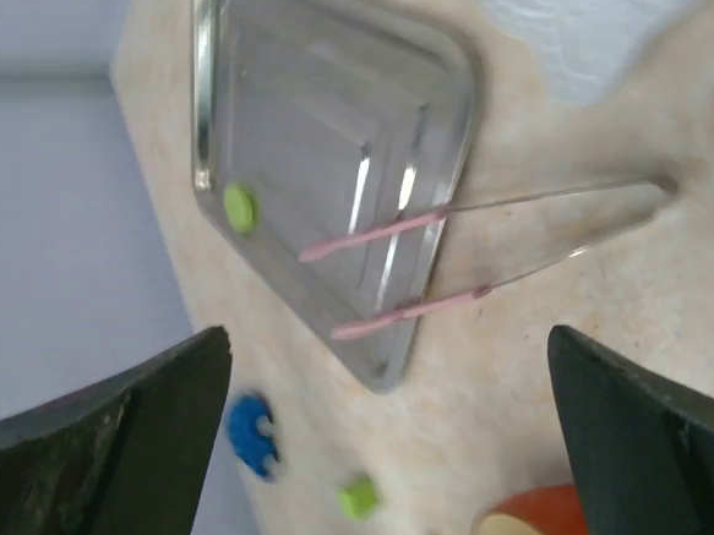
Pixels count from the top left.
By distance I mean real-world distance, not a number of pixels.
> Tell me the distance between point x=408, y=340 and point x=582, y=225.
6.0 inches.
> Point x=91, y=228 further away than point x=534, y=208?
Yes.
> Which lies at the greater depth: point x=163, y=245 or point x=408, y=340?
Point x=163, y=245.
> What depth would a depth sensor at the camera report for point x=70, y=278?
28.8 inches.
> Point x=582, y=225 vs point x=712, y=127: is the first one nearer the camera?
No.
